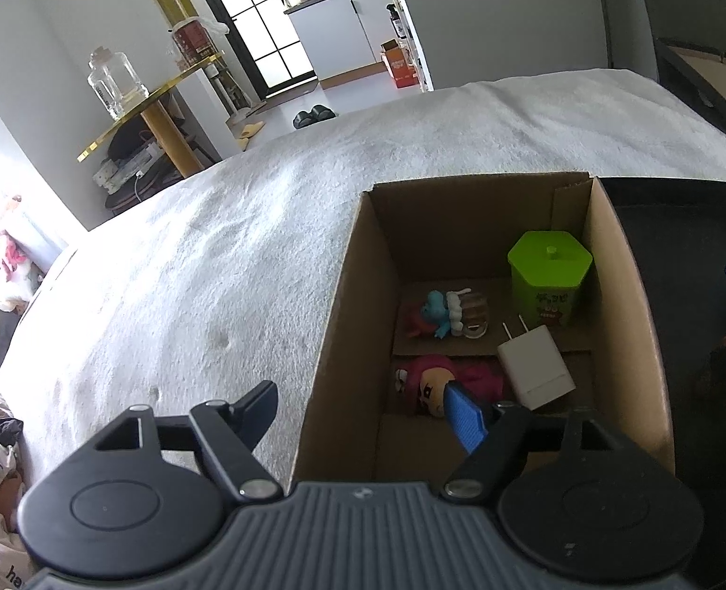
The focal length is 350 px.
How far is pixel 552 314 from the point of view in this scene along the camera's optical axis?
0.193 m

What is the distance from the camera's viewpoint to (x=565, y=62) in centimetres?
108.6

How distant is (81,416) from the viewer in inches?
13.10

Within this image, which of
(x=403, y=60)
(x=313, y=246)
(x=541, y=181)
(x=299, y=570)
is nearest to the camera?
(x=299, y=570)

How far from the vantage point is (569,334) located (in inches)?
7.78

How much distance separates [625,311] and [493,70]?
1.499 meters

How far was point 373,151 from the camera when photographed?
0.480 meters

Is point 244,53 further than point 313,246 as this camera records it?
Yes

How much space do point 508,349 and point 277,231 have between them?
0.317 metres

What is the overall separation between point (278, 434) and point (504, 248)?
205 mm

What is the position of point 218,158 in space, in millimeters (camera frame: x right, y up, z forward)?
(-723, 692, 1563)

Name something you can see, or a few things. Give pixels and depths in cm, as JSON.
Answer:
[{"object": "cardboard box", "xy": [347, 319], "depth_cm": 17.2}]

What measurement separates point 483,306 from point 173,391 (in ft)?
0.954

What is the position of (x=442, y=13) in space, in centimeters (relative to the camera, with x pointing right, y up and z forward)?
(31.3, 111.4, 102.2)

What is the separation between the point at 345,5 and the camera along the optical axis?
178.5 centimetres

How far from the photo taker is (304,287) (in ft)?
1.062

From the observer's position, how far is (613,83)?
39.7cm

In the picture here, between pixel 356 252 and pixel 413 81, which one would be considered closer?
pixel 356 252
